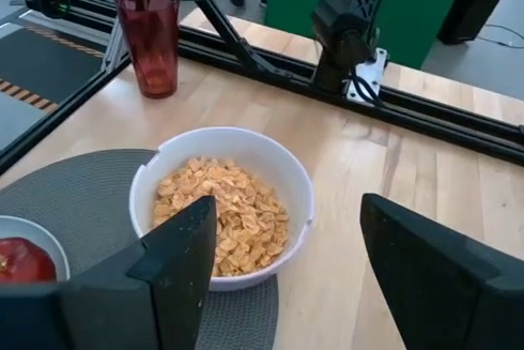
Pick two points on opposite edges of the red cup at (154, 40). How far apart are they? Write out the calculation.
Real size ≈ 7.4 cm
Endpoints: (125, 40), (176, 40)
Size in the image = 176 - 125 = 51 px
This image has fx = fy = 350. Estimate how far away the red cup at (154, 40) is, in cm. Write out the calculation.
Distance from the camera = focal length · real size / size in the image = 350 · 7.4 / 51 = 50.8 cm
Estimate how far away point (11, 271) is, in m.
0.288
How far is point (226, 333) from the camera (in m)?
0.346
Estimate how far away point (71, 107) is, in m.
0.542
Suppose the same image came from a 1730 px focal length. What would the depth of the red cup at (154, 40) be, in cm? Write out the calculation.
Distance from the camera = focal length · real size / size in the image = 1730 · 7.4 / 51 = 251.0 cm
